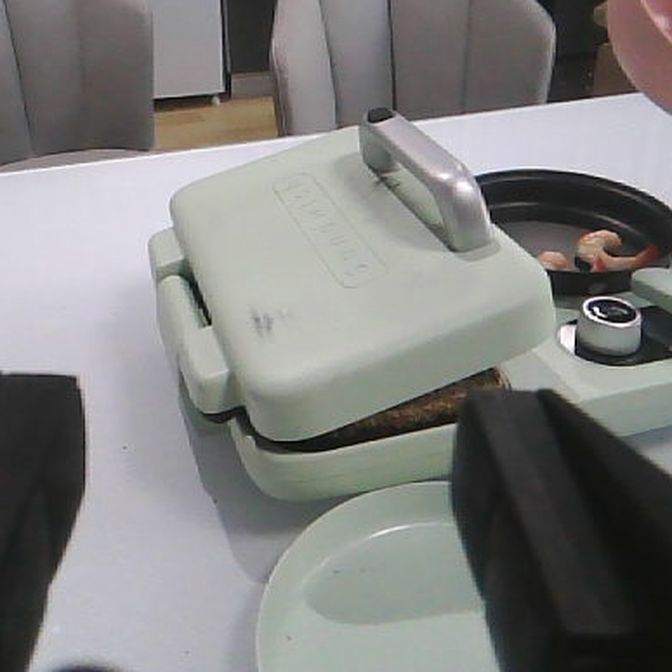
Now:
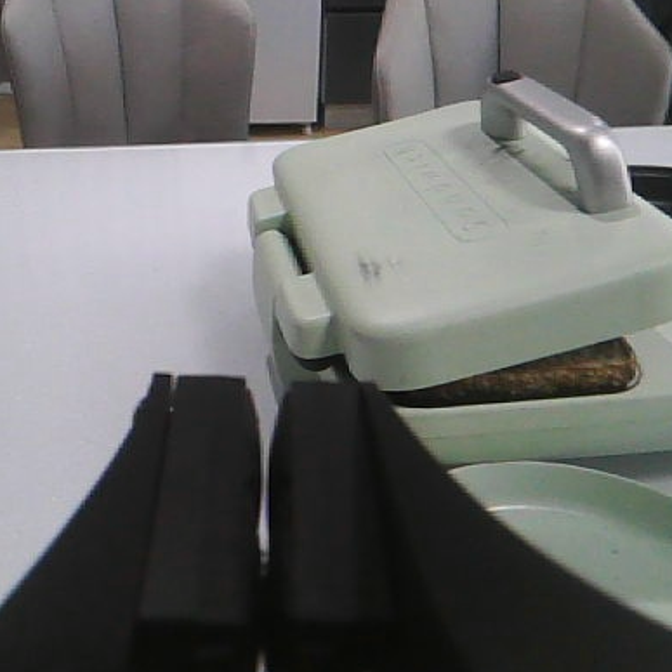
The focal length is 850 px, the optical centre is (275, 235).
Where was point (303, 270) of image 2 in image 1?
[204, 318]
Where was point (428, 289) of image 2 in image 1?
[315, 340]
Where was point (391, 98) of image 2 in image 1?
[290, 89]
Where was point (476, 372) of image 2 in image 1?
[365, 415]
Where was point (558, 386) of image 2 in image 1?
[437, 415]
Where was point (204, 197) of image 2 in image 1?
[109, 221]
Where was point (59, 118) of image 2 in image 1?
out of view
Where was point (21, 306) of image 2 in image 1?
out of view
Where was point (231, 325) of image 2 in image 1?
[143, 362]
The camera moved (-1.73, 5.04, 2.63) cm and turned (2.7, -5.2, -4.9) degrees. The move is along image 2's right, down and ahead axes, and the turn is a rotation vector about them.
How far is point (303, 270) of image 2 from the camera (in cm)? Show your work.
In image 1: (204, 318)
Lens distortion: small
With the camera's turn undone = (204, 318) rotated by (-2.7, 5.2, 4.9) degrees = (272, 355)
Parallax in y = 355 - 270 = 85 px
Pixels from centre = 355 - 235 = 120 px
Depth = (focal length * move down - pixels from centre * move ahead) / parallax = (850 * 5.04 - 120 * 2.63) / 85 = (4284 - 315.6) / 85 = 3968.4 / 85 = 46.7 cm
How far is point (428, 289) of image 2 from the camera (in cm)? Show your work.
In image 1: (315, 340)
Lens distortion: small
With the camera's turn undone = (315, 340) rotated by (-2.7, 5.2, 4.9) degrees = (382, 388)
Parallax in y = 388 - 289 = 99 px
Pixels from centre = 388 - 235 = 153 px
Depth = (focal length * move down - pixels from centre * move ahead) / parallax = (850 * 5.04 - 153 * 2.63) / 99 = (4284 - 402.39) / 99 = 3881.61 / 99 = 39.2 cm
